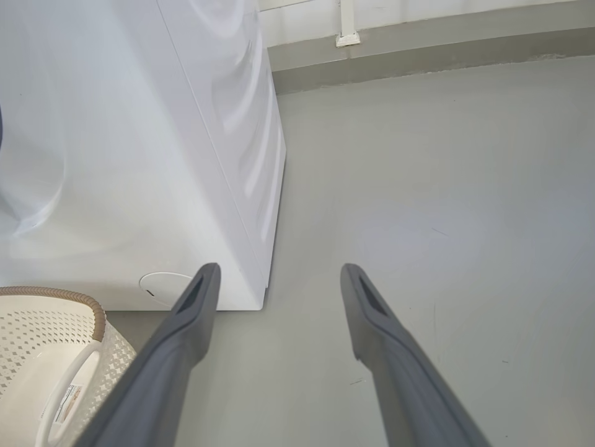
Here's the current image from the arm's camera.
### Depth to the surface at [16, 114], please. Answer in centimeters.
22.4

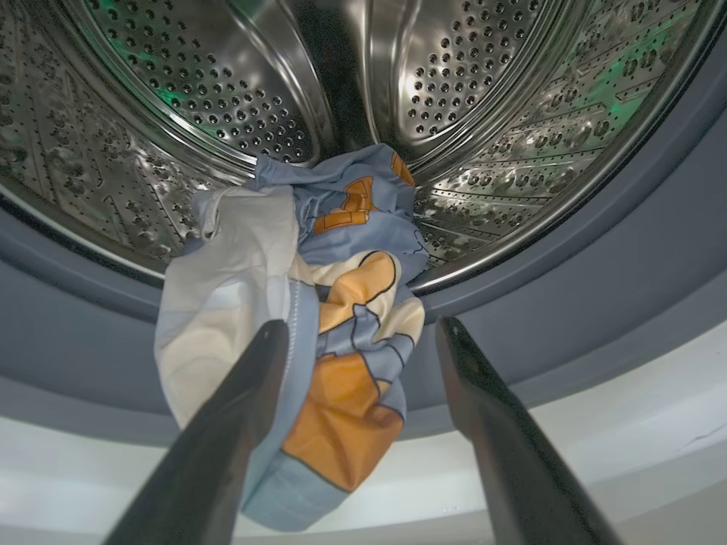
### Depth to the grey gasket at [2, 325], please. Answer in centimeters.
13.0

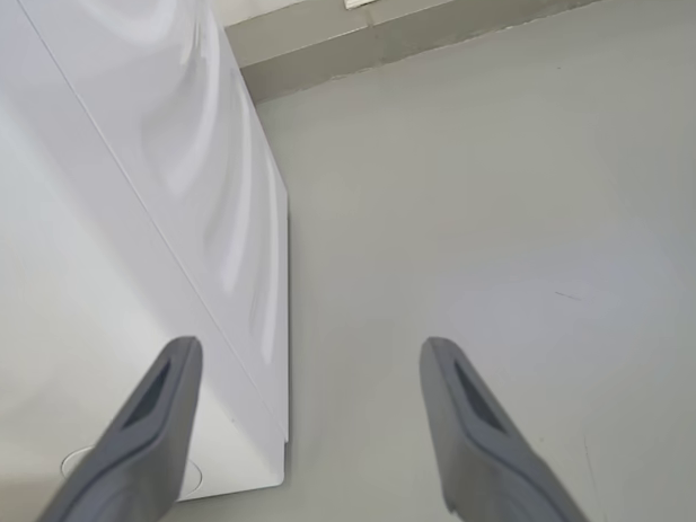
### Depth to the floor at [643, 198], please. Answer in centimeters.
57.5

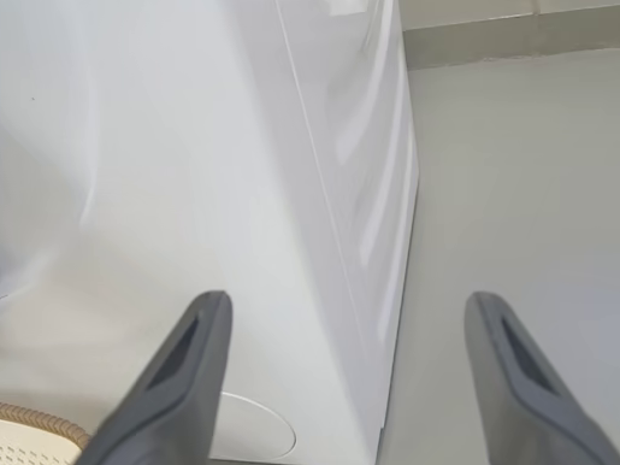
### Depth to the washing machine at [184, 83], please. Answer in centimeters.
25.0

